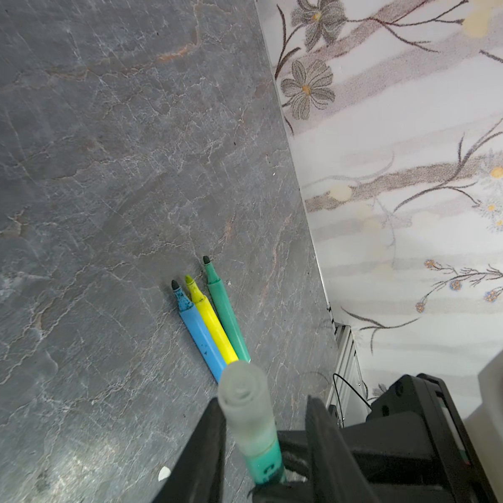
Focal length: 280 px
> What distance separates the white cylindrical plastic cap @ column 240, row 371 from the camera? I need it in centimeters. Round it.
9 centimeters
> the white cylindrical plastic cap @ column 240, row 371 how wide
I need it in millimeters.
15 millimeters
